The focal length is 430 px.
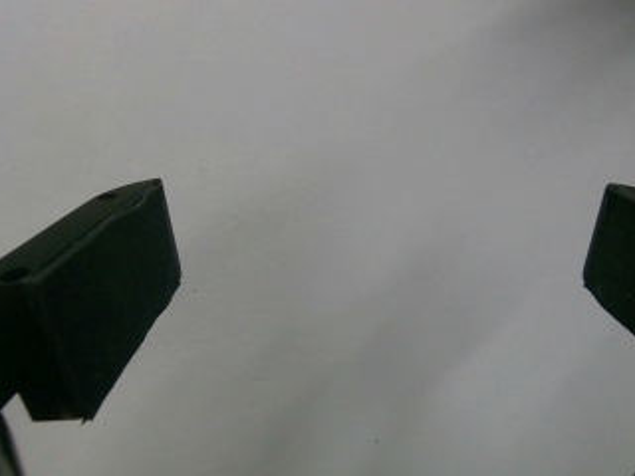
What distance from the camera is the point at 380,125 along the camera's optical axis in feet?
0.739

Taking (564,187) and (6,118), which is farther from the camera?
(6,118)

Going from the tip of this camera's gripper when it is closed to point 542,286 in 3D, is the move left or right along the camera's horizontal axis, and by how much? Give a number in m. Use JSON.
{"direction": "right", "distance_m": 0.080}

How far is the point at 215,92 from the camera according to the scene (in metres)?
0.247

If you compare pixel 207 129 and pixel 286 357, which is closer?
pixel 286 357

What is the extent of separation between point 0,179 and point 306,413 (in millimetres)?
189

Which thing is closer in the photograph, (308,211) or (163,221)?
(163,221)

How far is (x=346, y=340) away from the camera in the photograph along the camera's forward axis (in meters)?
0.169

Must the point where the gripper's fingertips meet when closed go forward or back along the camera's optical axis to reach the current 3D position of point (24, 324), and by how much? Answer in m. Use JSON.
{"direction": "back", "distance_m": 0.045}

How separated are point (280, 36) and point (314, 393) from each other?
8.39 inches

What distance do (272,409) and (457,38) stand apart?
0.764ft

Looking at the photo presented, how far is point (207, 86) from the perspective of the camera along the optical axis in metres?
0.250

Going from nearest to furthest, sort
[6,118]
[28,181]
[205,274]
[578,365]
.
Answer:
[578,365] < [205,274] < [28,181] < [6,118]

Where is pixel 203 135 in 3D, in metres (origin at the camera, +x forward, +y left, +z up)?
(0.230, 0.059, 0.053)

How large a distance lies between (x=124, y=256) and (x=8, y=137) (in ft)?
0.695

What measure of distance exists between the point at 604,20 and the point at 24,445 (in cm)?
36.8

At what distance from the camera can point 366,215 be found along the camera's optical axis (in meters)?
0.198

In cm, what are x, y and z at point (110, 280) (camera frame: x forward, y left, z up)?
(7.5, 3.4, -0.7)

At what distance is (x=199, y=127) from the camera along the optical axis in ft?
0.765

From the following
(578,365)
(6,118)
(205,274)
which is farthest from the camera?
(6,118)

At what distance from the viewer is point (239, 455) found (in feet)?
0.498

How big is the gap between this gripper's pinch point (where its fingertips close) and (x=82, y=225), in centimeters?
6.2

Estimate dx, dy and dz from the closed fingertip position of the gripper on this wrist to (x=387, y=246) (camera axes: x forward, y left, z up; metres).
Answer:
(0.082, -0.017, -0.008)

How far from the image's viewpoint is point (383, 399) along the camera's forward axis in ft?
0.514

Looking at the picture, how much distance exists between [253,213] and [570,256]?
0.143 m

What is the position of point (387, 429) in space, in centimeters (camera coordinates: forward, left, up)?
(15.2, -2.5, -6.8)

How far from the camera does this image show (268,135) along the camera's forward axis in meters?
0.227
